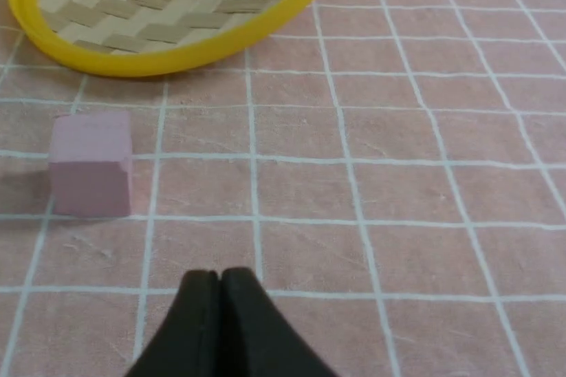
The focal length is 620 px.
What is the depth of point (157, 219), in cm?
29.0
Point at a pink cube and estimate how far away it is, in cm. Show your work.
Location: (91, 147)
Edges: (90, 113), (90, 216)
Span in pixels = 216 - 113 = 103 px
True span: about 4.7 cm
Distance = focal length * true span / span in pixels = 620 * 4.7 / 103 = 28.3 cm
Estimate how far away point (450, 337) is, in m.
0.246
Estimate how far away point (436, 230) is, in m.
0.286
